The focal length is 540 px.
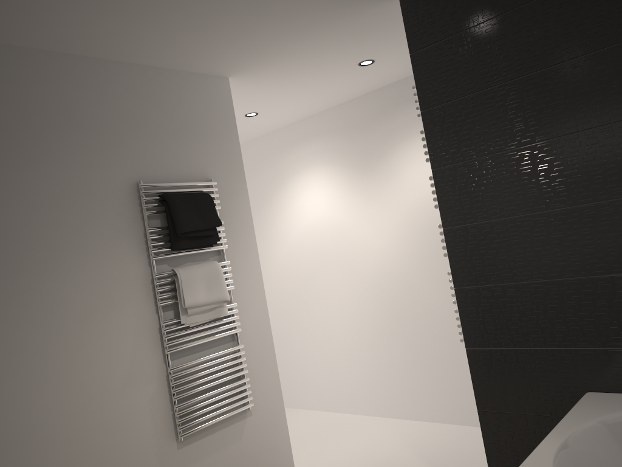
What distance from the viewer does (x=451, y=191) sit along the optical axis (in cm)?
246

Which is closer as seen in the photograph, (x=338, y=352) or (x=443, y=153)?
(x=443, y=153)

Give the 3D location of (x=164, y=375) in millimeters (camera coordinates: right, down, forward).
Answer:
(-715, 781, 2635)

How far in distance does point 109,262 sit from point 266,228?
2580 millimetres

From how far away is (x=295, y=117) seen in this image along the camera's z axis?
14.9 ft

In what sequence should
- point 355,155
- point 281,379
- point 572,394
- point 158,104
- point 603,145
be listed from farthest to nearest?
1. point 281,379
2. point 355,155
3. point 158,104
4. point 572,394
5. point 603,145

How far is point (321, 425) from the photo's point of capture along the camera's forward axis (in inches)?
172

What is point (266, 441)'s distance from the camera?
3.02m

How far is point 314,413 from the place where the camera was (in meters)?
4.72

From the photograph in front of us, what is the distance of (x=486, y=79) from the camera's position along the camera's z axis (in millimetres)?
2315

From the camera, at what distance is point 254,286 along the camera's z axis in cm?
314

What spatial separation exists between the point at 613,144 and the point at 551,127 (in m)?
0.24

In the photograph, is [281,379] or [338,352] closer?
[338,352]

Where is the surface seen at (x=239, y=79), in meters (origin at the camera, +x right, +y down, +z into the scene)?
(-0.44, -0.85, 3.34)

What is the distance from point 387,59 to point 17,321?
101 inches

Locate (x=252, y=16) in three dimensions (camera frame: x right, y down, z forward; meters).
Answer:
(-0.27, -0.93, 2.51)

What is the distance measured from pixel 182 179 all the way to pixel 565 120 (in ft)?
6.16

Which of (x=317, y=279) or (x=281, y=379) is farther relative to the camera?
(x=281, y=379)

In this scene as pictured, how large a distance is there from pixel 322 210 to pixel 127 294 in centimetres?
226

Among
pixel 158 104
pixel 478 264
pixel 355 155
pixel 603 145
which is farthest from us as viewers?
pixel 355 155

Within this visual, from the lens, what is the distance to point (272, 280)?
16.6 ft

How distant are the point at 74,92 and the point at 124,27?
0.41 m

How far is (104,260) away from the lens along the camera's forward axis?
251 cm
